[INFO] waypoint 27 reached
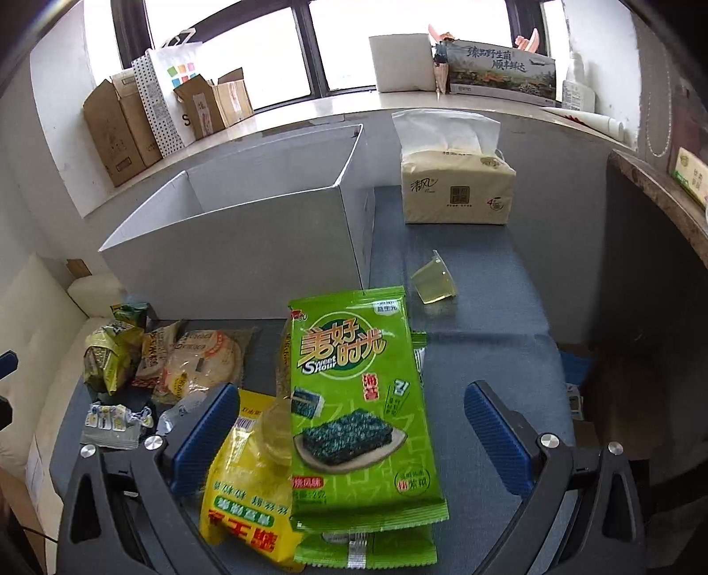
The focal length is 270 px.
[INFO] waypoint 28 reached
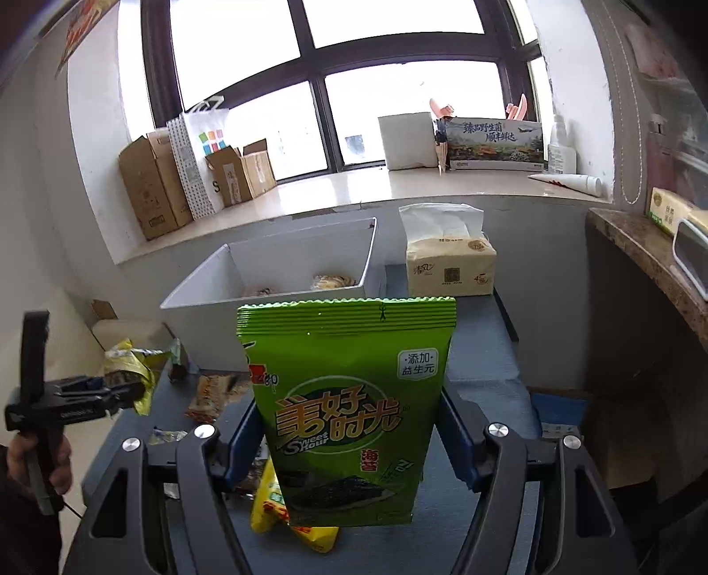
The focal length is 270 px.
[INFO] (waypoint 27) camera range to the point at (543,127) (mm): 272
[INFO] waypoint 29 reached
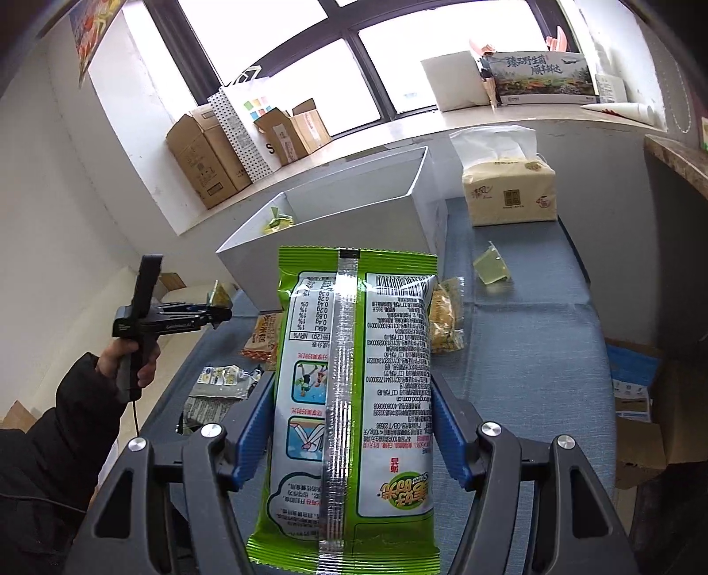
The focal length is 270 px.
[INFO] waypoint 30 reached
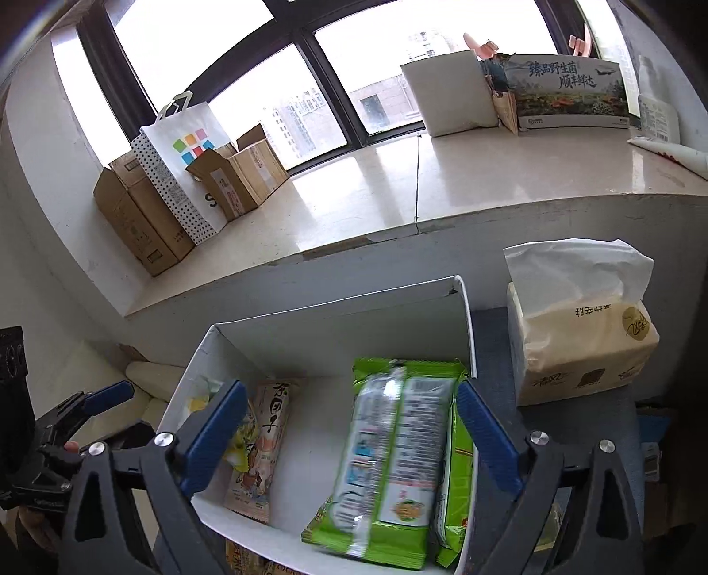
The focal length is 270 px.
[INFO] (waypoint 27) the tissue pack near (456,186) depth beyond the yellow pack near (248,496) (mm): 137
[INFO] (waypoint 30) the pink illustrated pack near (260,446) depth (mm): 266
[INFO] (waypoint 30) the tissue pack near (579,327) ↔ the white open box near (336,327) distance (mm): 216
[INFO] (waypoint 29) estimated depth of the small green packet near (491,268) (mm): 253
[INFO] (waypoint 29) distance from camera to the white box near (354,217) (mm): 248
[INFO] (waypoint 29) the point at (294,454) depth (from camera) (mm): 90
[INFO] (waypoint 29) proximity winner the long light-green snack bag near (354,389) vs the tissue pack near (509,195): long light-green snack bag
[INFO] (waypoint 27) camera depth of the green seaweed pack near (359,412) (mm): 133
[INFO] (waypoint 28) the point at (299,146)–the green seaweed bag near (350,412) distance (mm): 1107
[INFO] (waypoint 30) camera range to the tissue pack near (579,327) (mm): 151
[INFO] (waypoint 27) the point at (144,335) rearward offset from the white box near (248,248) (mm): 59
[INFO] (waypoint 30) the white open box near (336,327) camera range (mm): 258
